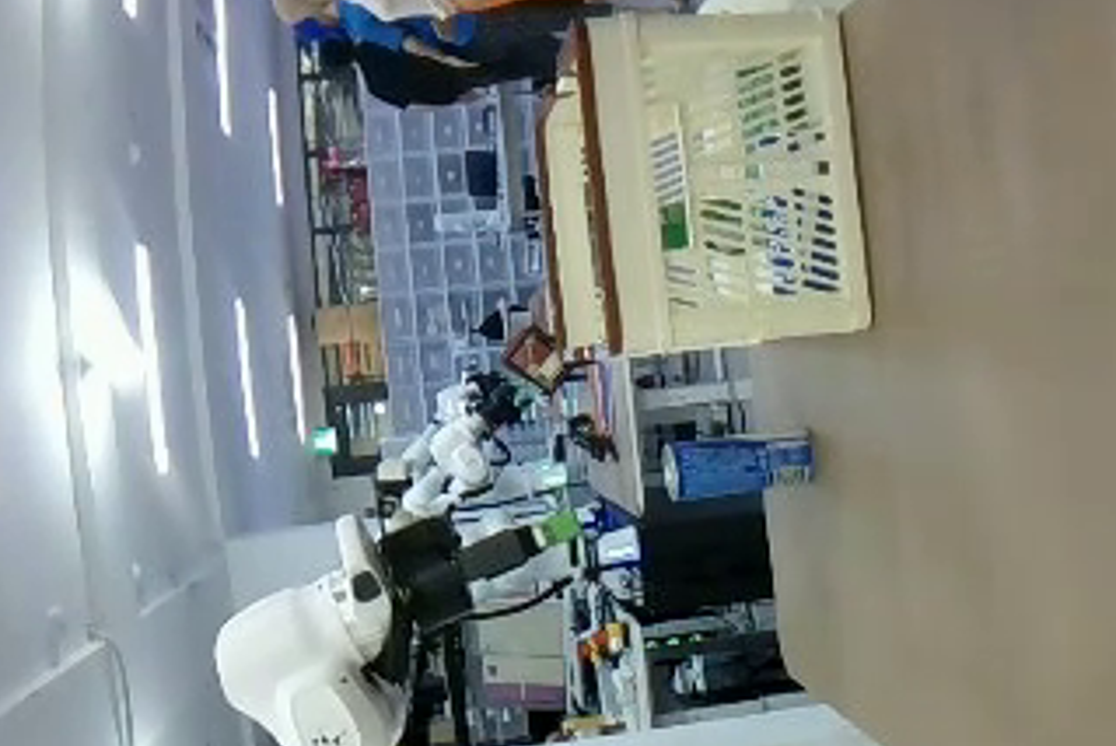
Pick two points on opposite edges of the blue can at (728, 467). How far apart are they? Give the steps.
True size ≈ 12.4 cm
Opposite edges: (665, 470), (812, 464)
Apparent size = √((812 - 665)² + (470 - 464)²) = 147 px
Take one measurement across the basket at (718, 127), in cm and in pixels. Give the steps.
True size ≈ 23.3 cm
Opposite edges: (686, 19), (722, 346)
Apparent size = √((722 - 686)² + (346 - 19)²) = 329 px
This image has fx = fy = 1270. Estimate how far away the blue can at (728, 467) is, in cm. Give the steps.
Distance from the camera = focal length · true size / apparent size = 1270 · 12.4 / 147 = 107.1 cm
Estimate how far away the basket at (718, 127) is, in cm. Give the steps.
Distance from the camera = focal length · true size / apparent size = 1270 · 23.3 / 329 = 89.9 cm
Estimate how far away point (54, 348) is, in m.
3.43
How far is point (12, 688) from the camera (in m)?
2.90
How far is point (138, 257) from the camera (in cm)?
434.6
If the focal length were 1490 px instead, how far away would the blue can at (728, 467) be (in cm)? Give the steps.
Distance from the camera = focal length · true size / apparent size = 1490 · 12.4 / 147 = 125.7 cm
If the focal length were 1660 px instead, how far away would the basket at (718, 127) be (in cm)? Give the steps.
Distance from the camera = focal length · true size / apparent size = 1660 · 23.3 / 329 = 117.6 cm
